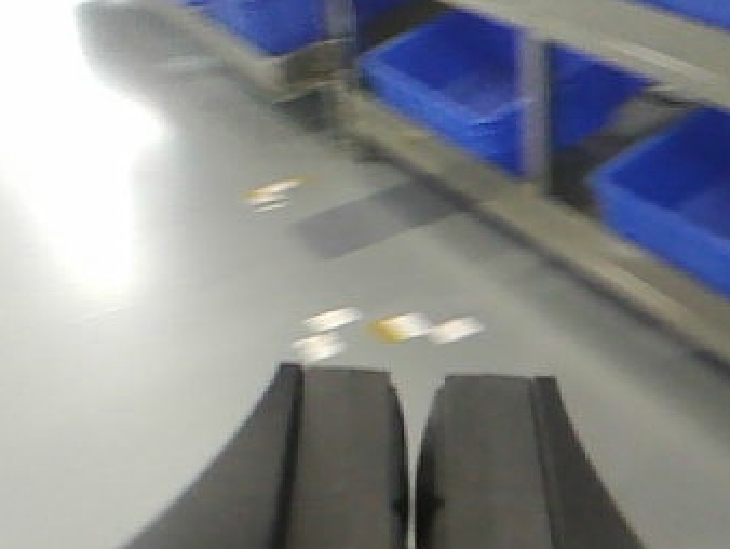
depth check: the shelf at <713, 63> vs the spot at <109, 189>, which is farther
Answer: The spot at <109, 189>.
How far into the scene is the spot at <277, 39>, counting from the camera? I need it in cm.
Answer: 239.2cm.
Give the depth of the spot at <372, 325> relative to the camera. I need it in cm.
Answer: 185.2cm.
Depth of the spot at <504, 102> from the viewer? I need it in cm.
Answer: 214.7cm.
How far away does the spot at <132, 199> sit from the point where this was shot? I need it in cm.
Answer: 232.0cm.
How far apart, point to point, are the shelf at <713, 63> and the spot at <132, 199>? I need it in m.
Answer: 1.342m.
